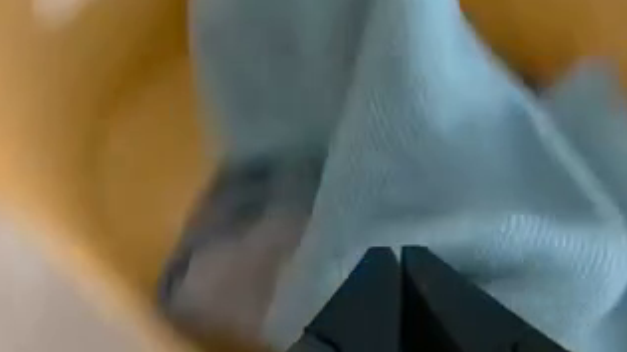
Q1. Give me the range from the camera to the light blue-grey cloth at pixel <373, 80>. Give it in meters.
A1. 0.146

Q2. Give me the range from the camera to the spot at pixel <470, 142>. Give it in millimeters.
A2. 145

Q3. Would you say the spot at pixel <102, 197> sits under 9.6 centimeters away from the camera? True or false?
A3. False

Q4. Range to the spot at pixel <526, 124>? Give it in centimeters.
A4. 14.8

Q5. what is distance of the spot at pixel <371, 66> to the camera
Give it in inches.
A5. 5.8

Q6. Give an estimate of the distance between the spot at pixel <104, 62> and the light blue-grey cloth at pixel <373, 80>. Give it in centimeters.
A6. 9.7

